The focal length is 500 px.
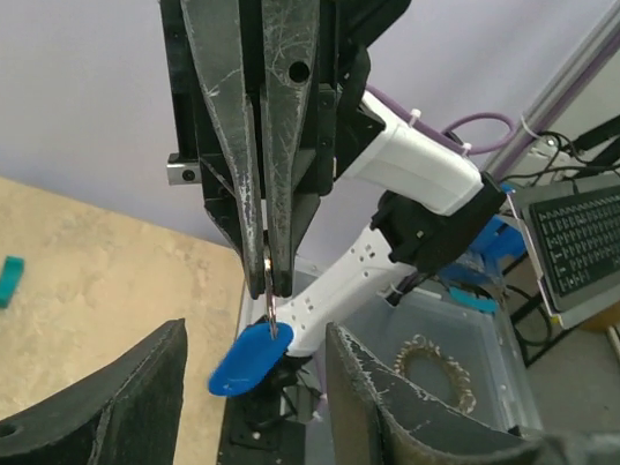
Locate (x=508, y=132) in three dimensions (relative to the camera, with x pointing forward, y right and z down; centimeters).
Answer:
(77.1, 29.9, -15.1)

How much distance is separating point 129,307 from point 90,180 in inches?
10.10

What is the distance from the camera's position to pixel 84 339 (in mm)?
691

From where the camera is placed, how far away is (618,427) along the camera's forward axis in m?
2.300

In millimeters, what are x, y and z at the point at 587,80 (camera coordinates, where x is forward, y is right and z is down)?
(684, 368, -202)

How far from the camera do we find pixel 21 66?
2.377 ft

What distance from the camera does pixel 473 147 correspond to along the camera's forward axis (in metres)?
0.751

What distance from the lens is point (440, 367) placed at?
0.923m

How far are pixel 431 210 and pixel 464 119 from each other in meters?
0.320

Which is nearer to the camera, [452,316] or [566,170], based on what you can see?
[566,170]

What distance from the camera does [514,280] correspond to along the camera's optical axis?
2.561m

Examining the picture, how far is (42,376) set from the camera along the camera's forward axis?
630 millimetres

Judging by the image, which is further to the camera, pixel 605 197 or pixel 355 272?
pixel 605 197

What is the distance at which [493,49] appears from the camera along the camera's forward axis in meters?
0.692

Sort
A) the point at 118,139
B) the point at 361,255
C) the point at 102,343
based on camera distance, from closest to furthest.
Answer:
the point at 361,255
the point at 102,343
the point at 118,139

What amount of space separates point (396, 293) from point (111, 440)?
95.7 cm

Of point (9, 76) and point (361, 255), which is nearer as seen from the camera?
point (361, 255)

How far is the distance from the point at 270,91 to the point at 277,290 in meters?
0.072

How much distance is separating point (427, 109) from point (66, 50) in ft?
1.763

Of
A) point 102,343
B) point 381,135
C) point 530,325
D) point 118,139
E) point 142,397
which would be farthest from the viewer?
point 530,325

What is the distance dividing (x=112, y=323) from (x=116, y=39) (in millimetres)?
413

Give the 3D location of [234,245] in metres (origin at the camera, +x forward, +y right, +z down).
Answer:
(0.199, -0.030, 0.005)

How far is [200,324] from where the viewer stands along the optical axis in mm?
787
